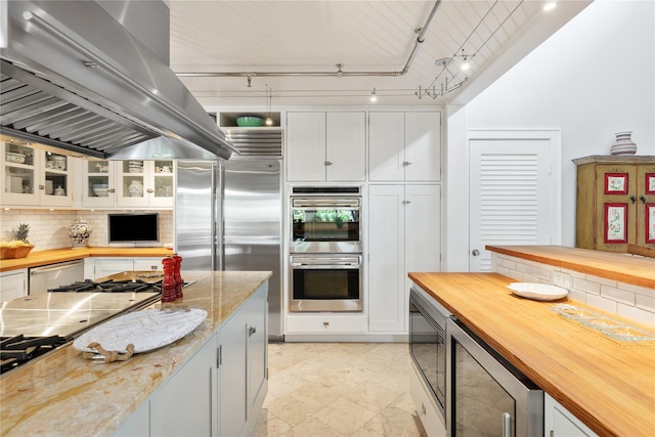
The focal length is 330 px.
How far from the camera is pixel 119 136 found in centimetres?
172

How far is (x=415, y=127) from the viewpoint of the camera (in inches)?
141

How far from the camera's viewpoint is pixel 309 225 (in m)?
3.54

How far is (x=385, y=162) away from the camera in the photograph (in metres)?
3.57

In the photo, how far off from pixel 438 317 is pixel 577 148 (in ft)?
10.6

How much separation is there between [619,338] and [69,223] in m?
5.24

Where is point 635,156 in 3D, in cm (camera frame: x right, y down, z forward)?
(320, -65, 339)

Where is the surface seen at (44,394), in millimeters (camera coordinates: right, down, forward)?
(-670, 417, 772)

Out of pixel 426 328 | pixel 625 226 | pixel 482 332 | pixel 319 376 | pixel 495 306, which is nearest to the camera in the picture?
pixel 482 332

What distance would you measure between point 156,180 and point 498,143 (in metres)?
4.04

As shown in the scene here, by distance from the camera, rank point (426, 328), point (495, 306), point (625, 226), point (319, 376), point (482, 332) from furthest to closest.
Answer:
point (625, 226), point (319, 376), point (426, 328), point (495, 306), point (482, 332)

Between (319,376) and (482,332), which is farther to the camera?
(319,376)

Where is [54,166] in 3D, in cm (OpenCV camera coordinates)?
(-307, -59, 367)

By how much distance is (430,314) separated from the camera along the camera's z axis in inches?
71.2

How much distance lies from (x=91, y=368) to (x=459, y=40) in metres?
2.67

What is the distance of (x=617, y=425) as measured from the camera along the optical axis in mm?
686

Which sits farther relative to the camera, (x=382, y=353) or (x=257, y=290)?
(x=382, y=353)

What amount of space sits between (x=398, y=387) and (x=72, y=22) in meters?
2.88

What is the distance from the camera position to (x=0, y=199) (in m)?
3.03

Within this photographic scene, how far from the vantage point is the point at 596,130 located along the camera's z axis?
3.68m

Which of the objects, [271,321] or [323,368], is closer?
[323,368]

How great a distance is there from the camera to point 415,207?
141 inches

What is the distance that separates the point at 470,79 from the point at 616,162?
1924 mm
